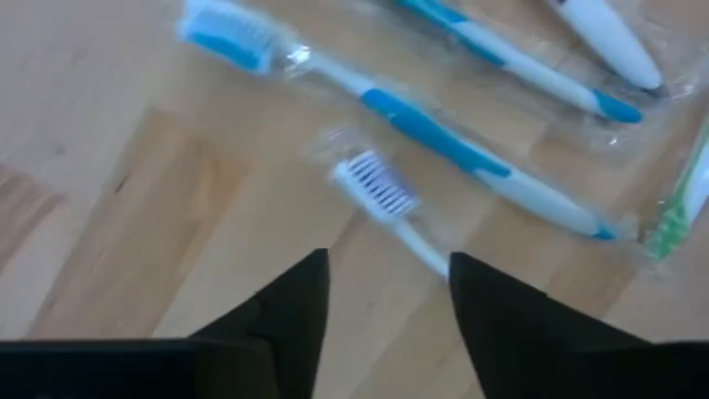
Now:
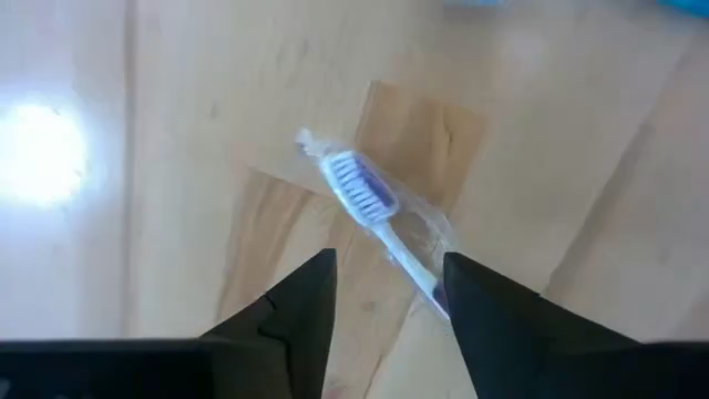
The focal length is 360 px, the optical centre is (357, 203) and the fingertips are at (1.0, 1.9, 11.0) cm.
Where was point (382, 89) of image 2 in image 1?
[157, 114]
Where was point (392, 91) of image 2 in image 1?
[166, 119]
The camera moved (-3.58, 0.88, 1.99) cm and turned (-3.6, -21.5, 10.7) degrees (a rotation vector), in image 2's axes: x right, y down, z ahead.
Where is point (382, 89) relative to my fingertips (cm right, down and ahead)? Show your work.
Match in image 1: (157, 114)
Lens distortion: small
Corrected for the turn = (157, 114) rotated by (3.6, 21.5, -10.7) degrees = (294, 125)
Disparity in x = 294 - 382 = -88 px
Pixels from centre = 294 - 357 = -63 px
Depth = (focal length * move right - pixels from centre * move ahead) / disparity = (360 * (-3.58) - (-63) * 1.99) / (-88) = (-1288.8 - (-125.37)) / (-88) = -1163.43 / (-88) = 13.2 cm
Right of the camera = (x - centre x) * depth / focal length = (382 - 357) * 13.2 / 360 = 0.9 cm
Down from the camera = (y - centre y) * depth / focal length = (89 - 203) * 13.2 / 360 = -4.2 cm
Offset = (right, down, depth) - fingertips = (0.9, -4.2, 13.2) - (1.0, 1.9, 11.0) = (-0.1, -6.1, 2.2) cm
Would closing now pinch that exact spot? no
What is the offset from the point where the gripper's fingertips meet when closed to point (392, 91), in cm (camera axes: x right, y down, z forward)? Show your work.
Match in image 1: (166, 119)
Lens distortion: small
Corrected for the turn = (166, 119) rotated by (3.6, 21.5, -10.7) degrees = (302, 128)
Disparity in x = 302 - 392 = -90 px
Pixels from centre = 302 - 357 = -55 px
Depth = (focal length * move right - pixels from centre * move ahead) / disparity = (360 * (-3.58) - (-55) * 1.99) / (-90) = (-1288.8 - (-109.45)) / (-90) = -1179.35 / (-90) = 13.1 cm
Right of the camera = (x - centre x) * depth / focal length = (392 - 357) * 13.1 / 360 = 1.3 cm
Down from the camera = (y - centre y) * depth / focal length = (91 - 203) * 13.1 / 360 = -4.1 cm
Offset = (right, down, depth) - fingertips = (1.3, -4.1, 13.1) - (1.0, 1.9, 11.0) = (0.3, -6.0, 2.1) cm
Would closing now pinch that exact spot? no
